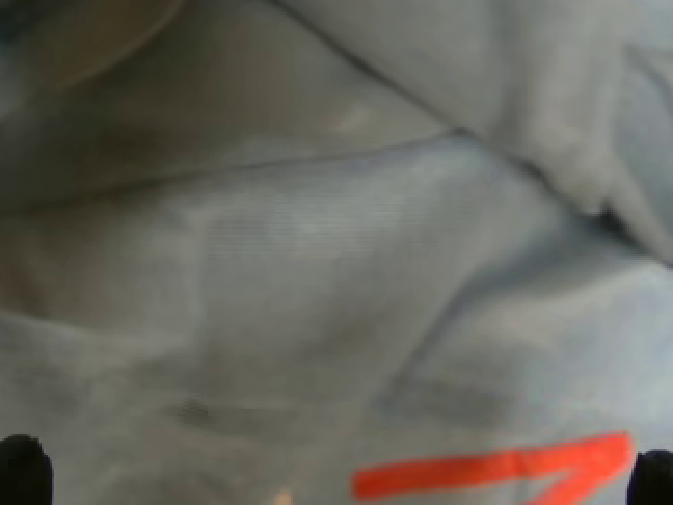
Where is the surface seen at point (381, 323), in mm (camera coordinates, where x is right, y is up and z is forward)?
(8, -13, 125)

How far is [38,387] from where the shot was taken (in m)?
0.126

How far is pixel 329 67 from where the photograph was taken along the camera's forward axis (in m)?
0.108

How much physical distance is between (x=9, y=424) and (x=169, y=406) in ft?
0.099

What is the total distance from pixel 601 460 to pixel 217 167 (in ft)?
0.320

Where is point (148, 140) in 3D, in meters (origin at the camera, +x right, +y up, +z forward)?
(-0.030, 0.018, 0.109)

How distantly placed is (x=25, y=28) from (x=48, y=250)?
0.037 meters

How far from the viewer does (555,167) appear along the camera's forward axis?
0.116 meters

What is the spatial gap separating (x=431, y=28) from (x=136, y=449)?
9.5 cm

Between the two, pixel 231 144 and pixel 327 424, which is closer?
pixel 231 144

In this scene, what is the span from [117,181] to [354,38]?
0.045m

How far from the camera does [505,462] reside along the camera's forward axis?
0.451 feet

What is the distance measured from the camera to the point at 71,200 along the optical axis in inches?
4.44

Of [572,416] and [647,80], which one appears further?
[572,416]

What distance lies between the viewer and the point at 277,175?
11.4 centimetres

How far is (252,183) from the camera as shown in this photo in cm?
11.4

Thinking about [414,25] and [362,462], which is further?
[362,462]

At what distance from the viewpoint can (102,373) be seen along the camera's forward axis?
0.411ft

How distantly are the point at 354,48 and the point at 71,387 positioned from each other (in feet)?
0.261

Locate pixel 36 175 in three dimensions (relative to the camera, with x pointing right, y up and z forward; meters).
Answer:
(-0.049, 0.013, 0.110)

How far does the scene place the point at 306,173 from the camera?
0.373 feet
